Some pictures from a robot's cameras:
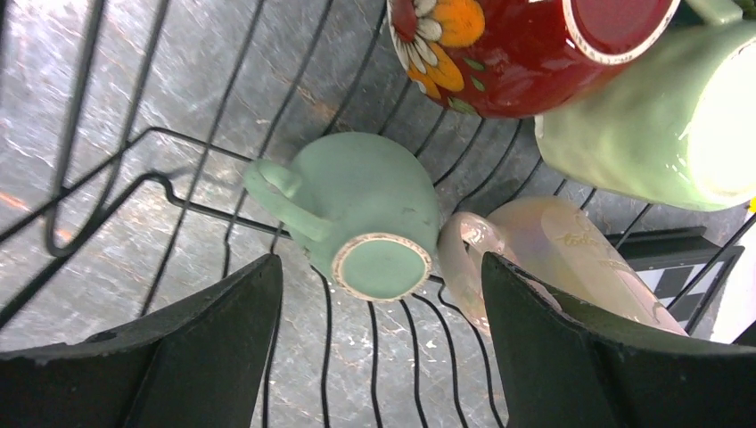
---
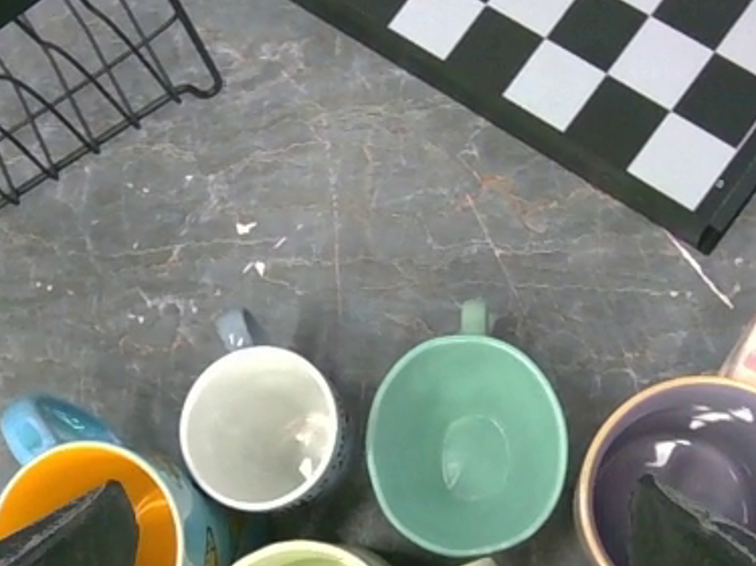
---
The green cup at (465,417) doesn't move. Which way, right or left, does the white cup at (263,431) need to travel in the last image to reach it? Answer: Right.
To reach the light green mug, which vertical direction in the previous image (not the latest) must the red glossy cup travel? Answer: Down.
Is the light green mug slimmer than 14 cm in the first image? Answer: Yes.
